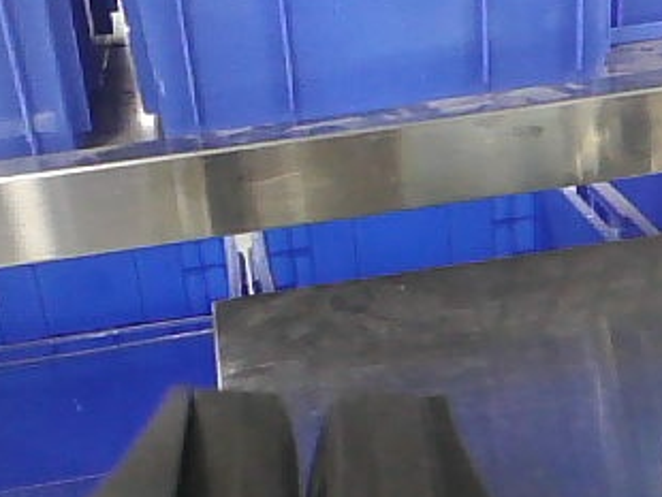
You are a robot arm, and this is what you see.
**How much further from the camera does pixel [534, 346] appear to be than pixel [624, 474]? A rough figure will do. Tell me briefly.**
Relative to pixel [624, 474], pixel [534, 346] is further back by 4 in.

**Can you estimate how far pixel [7, 126] is from pixel [577, 314]? A rough figure will do. Tell me briefly.**
Pixel [577, 314] and pixel [7, 126] are 15 in apart.

**Taking depth into account, what's the distance between pixel [545, 414] and pixel [543, 261]? A rough figure will do. Tell me briefly.**
The distance from pixel [545, 414] to pixel [543, 261] is 7 in.

**Need to know if pixel [545, 414] is further from the camera than pixel [30, 118]. Write 1 for yes and 0 for no.**
0

